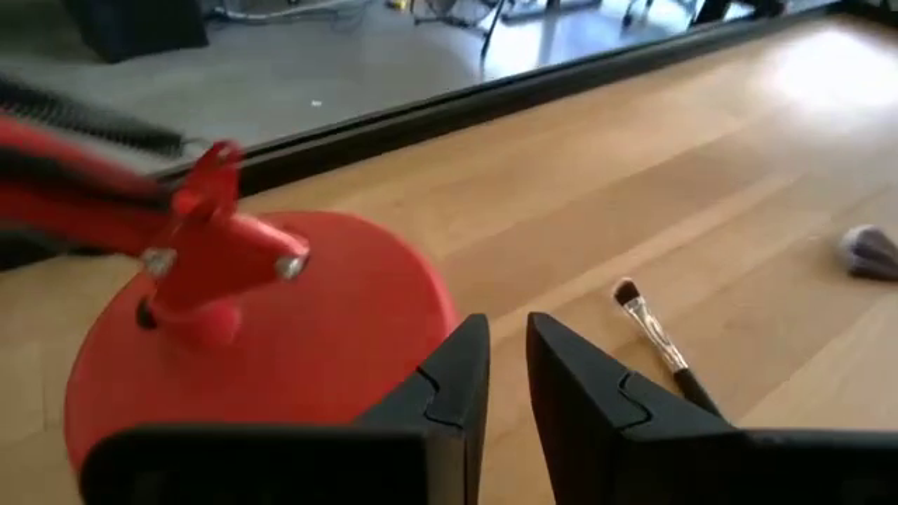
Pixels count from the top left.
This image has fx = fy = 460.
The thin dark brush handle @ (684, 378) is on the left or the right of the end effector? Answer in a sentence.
For the thin dark brush handle @ (684, 378), it's right.

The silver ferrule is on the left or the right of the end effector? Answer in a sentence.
For the silver ferrule, it's right.

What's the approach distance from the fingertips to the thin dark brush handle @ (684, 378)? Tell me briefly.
Roughly 7.8 centimeters.

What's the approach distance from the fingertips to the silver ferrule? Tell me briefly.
Something like 11.2 centimeters.

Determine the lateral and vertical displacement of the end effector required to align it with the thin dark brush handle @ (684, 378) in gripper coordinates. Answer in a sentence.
Aligning the claw with the thin dark brush handle @ (684, 378) in the end effector's frame takes 9.4 centimeters right and 6.6 centimeters down.

